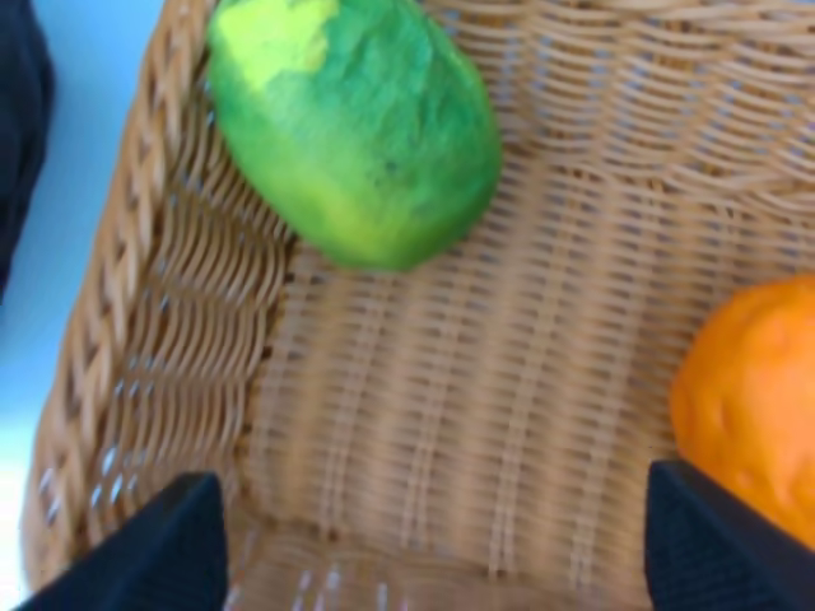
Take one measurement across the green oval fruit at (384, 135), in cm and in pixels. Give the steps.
Physical span ≈ 6.5 cm
Edges: (223, 135), (498, 135)
Apparent span = 498 - 223 = 275 px
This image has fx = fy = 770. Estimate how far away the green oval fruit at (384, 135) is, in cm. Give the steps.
Depth = focal length × physical span / apparent span = 770 × 6.5 / 275 = 18.2 cm
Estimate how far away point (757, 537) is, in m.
0.092
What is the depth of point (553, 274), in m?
0.226
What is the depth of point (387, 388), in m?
0.221
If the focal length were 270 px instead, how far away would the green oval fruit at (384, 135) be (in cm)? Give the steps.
Depth = focal length × physical span / apparent span = 270 × 6.5 / 275 = 6.4 cm
